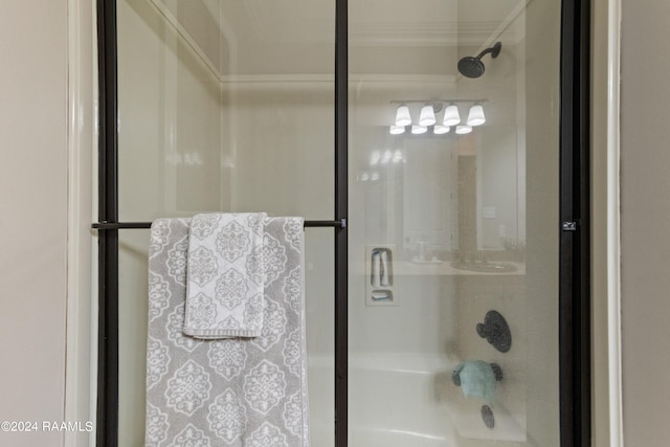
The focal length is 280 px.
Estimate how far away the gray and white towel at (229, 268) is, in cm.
73.2
